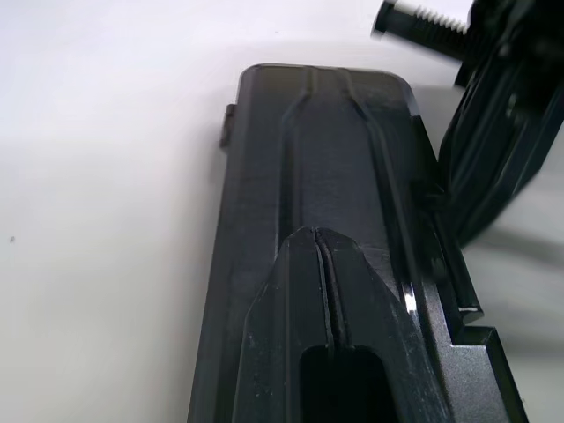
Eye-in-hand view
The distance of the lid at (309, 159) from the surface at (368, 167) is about 0.020 metres.
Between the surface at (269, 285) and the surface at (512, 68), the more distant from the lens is the surface at (512, 68).
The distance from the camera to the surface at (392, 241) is 0.101 metres.
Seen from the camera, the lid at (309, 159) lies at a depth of 0.118 metres.
